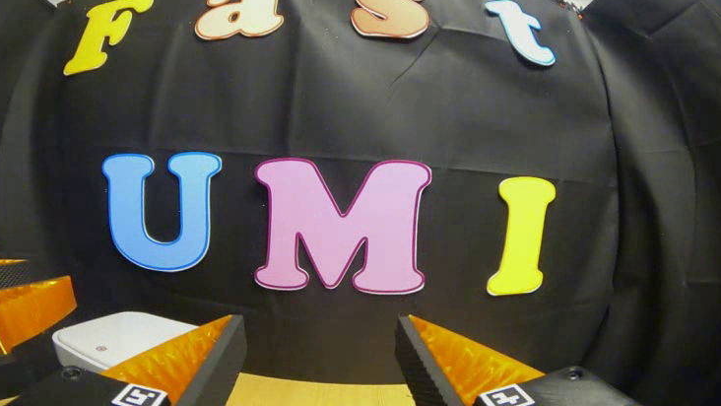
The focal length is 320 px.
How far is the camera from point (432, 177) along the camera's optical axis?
2.483 feet

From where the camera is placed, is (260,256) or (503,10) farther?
(503,10)

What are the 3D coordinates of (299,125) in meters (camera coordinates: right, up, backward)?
(-0.142, 0.212, -0.728)

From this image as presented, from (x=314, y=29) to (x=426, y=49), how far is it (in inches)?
12.90

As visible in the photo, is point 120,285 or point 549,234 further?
point 549,234

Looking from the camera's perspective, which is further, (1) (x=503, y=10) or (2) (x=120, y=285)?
(1) (x=503, y=10)

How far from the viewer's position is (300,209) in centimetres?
70.8

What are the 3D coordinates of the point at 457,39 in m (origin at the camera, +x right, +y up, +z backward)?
(0.320, 0.558, -0.821)

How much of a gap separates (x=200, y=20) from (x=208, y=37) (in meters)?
0.09

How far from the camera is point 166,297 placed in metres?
0.68

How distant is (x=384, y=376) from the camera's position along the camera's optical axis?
2.534 ft

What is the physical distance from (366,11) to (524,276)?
994 millimetres

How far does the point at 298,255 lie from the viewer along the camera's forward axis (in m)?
0.71

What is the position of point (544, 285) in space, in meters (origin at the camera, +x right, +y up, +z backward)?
(0.567, -0.281, -0.813)

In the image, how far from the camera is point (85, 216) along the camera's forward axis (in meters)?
0.58

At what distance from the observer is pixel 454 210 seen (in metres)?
0.76

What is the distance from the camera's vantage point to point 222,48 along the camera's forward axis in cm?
68.4

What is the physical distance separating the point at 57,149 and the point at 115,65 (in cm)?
32.9

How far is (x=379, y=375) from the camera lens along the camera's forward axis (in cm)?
77.0

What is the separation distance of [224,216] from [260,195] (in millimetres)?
106

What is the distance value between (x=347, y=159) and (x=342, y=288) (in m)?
0.35
